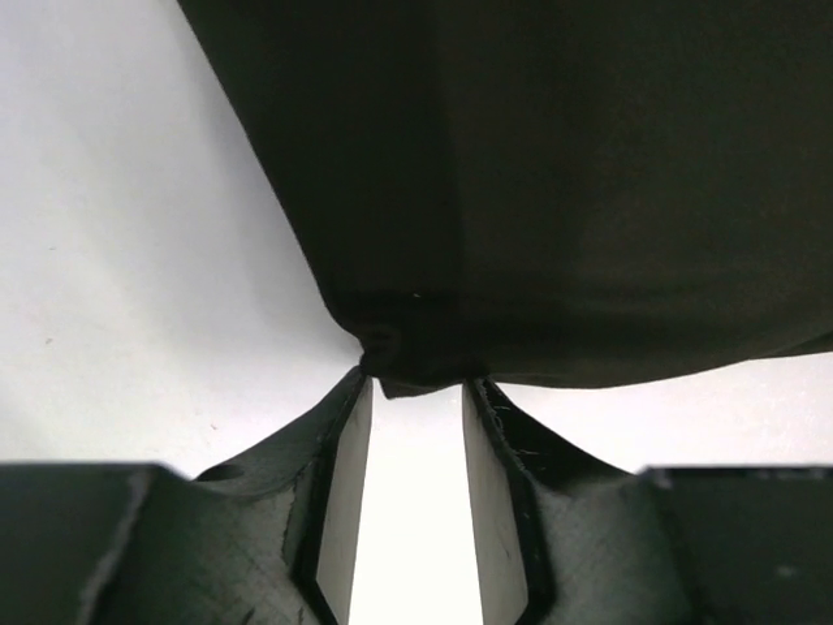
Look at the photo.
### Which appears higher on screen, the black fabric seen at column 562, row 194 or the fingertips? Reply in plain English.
The black fabric seen at column 562, row 194 is higher in the picture.

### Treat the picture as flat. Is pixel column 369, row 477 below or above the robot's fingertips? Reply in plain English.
In the picture, pixel column 369, row 477 is below the robot's fingertips.

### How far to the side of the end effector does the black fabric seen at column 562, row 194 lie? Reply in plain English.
Relative to the jaws, the side-to-side position of the black fabric is 3.6 cm right.

